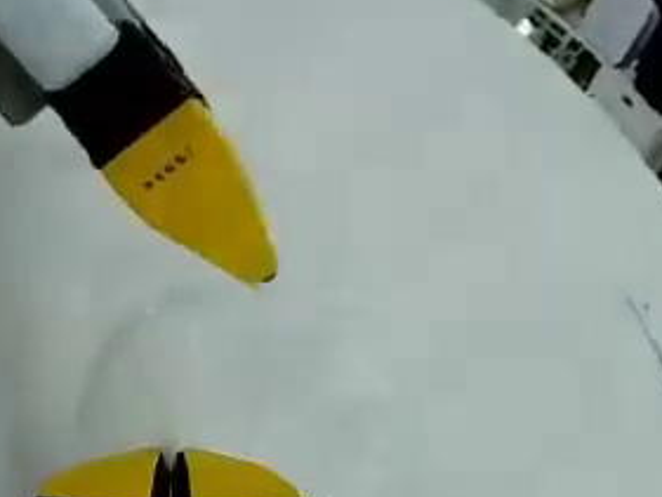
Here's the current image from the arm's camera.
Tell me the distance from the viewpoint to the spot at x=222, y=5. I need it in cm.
About 43 centimeters from the camera.
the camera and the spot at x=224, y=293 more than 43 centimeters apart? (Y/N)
N
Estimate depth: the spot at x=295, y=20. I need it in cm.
The depth is 48 centimeters.
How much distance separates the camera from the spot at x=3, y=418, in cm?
Approximately 14 centimeters.
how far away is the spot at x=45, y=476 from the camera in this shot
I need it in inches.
Depth: 5 inches.
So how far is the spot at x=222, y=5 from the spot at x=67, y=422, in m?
Roughly 0.40 meters.
